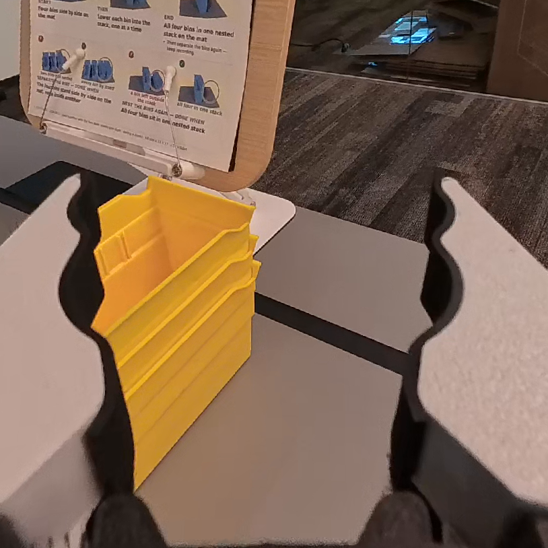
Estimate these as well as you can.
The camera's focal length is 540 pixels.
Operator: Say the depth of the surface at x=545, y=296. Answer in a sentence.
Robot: The surface at x=545, y=296 has a depth from the camera of 9.1 cm.
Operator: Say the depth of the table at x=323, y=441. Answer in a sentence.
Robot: The table at x=323, y=441 has a depth from the camera of 42.3 cm.
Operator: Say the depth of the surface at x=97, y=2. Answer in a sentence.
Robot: The surface at x=97, y=2 has a depth from the camera of 49.0 cm.
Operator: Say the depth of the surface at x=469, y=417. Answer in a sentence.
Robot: The surface at x=469, y=417 has a depth from the camera of 7.3 cm.
